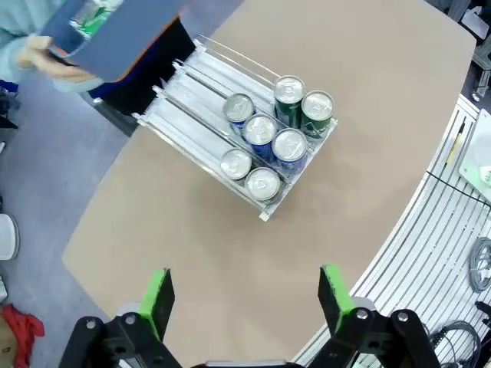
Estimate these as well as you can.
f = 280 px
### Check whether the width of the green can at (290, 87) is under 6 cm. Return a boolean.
true

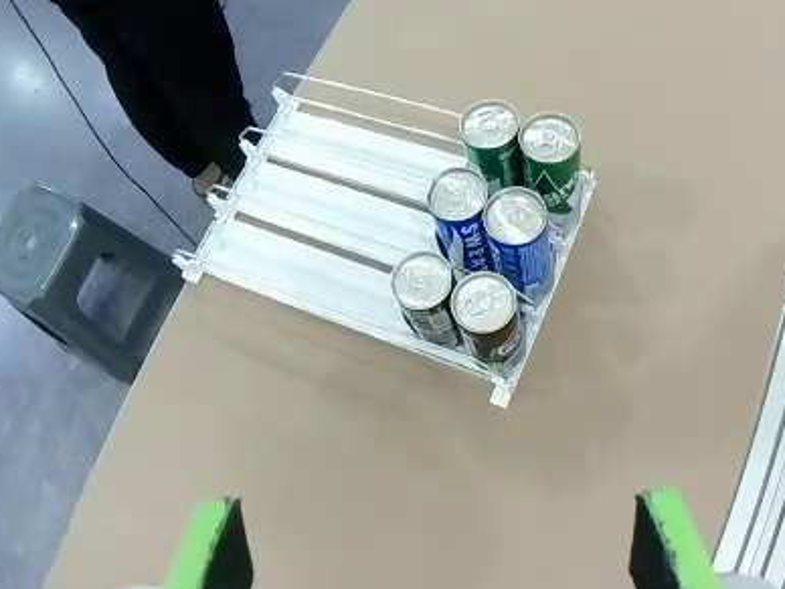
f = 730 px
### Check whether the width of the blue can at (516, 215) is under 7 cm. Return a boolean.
true

